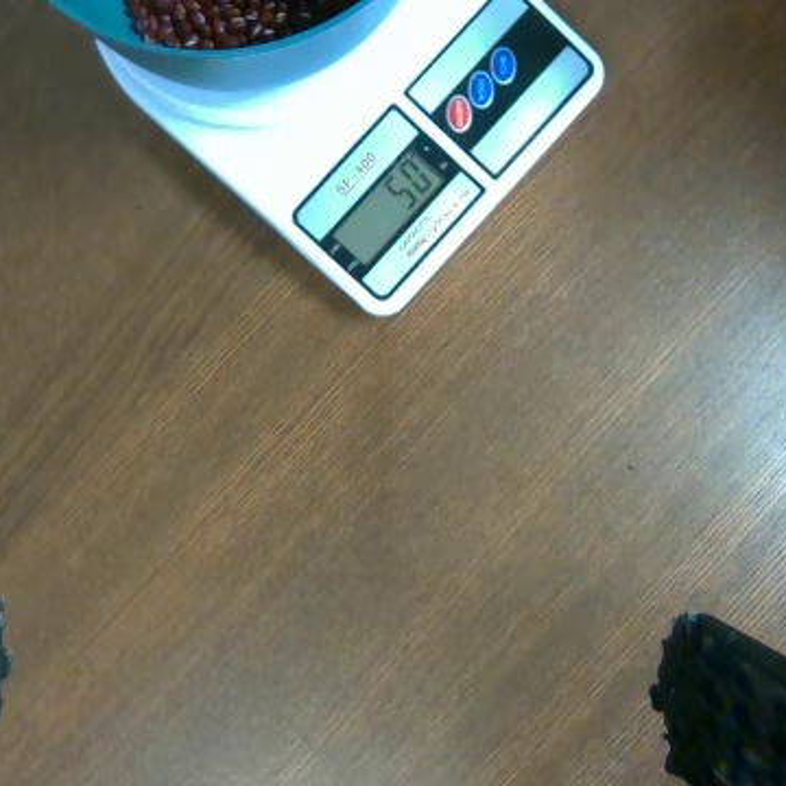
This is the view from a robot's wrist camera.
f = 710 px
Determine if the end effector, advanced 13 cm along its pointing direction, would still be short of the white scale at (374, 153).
Yes
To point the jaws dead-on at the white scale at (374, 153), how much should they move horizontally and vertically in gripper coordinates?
Right 1.3 cm and up 3.1 cm
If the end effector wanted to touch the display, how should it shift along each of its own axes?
Right 2.8 cm, up 1.8 cm and forward 24.7 cm
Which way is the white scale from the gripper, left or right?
Right
